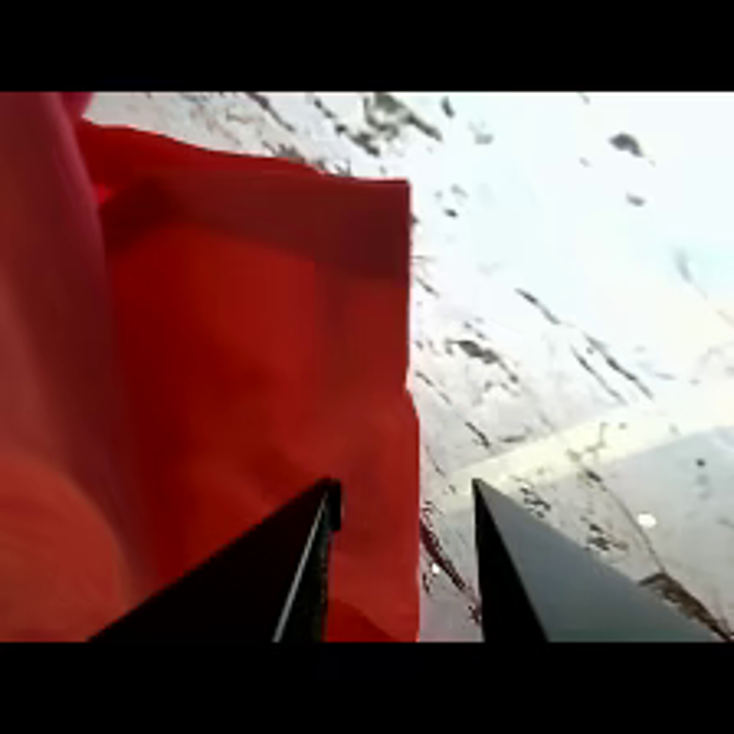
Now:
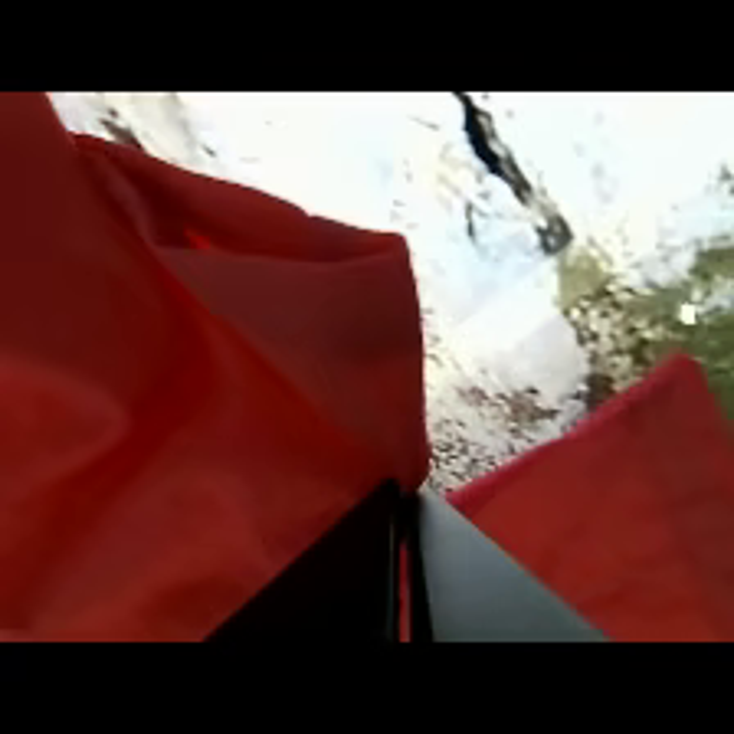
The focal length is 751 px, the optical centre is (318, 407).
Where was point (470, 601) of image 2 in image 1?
on the gripper
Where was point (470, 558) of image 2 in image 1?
on the gripper
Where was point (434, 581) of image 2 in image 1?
on the gripper
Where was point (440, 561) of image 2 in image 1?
on the gripper
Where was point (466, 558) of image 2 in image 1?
on the gripper
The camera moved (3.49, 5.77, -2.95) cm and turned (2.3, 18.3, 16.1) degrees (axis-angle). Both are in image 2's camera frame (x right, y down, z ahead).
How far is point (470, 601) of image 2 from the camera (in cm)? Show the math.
Match in image 1: it moves with the camera, so can't triangulate
Depth by eye ≈ 10.9 cm
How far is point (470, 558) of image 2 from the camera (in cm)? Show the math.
Match in image 1: it moves with the camera, so can't triangulate
Depth by eye ≈ 12.3 cm
